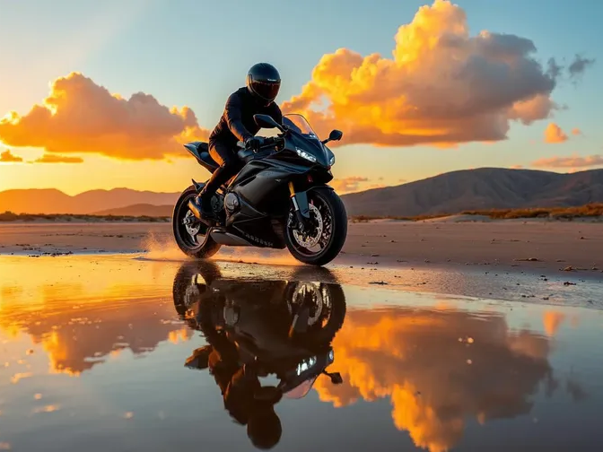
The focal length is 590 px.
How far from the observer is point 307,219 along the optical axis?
6.93m

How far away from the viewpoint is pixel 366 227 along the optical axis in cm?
2225

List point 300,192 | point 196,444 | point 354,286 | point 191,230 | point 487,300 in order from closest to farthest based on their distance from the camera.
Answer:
point 196,444 → point 487,300 → point 354,286 → point 300,192 → point 191,230

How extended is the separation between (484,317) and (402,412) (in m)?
1.85

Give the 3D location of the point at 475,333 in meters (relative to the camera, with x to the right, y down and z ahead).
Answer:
(0.94, 0.58, 3.20)

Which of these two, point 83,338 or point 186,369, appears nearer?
point 186,369

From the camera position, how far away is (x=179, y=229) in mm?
9152

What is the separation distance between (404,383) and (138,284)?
3.57 m

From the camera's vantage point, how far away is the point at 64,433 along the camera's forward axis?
5.84ft

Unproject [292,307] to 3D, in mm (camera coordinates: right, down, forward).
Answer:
(-66, 569, 4109)

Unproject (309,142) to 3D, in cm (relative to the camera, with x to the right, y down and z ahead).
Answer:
(9, -99, 692)

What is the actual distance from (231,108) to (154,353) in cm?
519

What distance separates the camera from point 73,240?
12705mm

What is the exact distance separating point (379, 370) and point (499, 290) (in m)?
2.79

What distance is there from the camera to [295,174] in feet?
22.4

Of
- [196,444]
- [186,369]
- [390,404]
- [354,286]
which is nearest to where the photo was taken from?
[196,444]

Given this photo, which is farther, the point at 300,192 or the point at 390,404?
the point at 300,192

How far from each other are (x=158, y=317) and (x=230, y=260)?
14.4 ft

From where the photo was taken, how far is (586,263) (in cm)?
705

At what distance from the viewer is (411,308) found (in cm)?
399

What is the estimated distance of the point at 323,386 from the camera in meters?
2.25

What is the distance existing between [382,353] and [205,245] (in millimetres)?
6078
